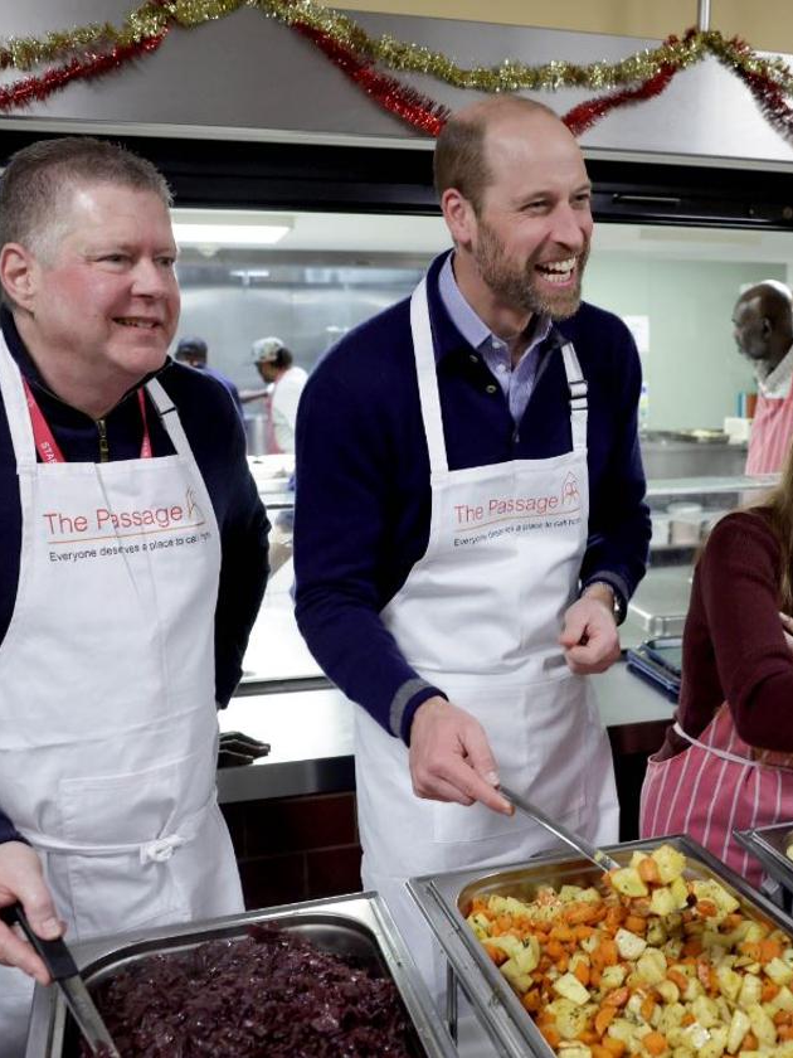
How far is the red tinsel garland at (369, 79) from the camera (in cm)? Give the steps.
Edges: (290, 26), (446, 122)
True span ≈ 36.7 cm
Span in the image = √((446 − 290)² + (122 − 26)²) = 183 px
Focal length ≈ 1080 px
Distance from the camera = focal length × true span ÷ span in the image = 1080 × 36.7 ÷ 183 = 216.6 cm
